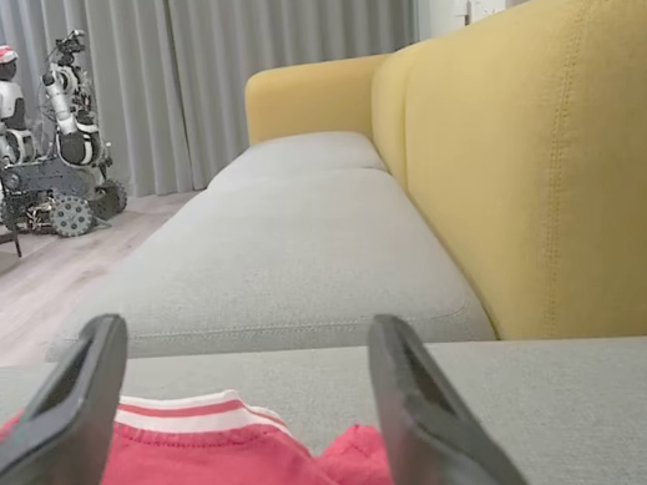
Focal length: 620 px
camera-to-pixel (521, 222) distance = 69.3 cm
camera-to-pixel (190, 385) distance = 48.3 cm
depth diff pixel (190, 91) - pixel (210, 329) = 301.9 cm
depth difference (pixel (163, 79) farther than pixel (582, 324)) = 305.9 cm
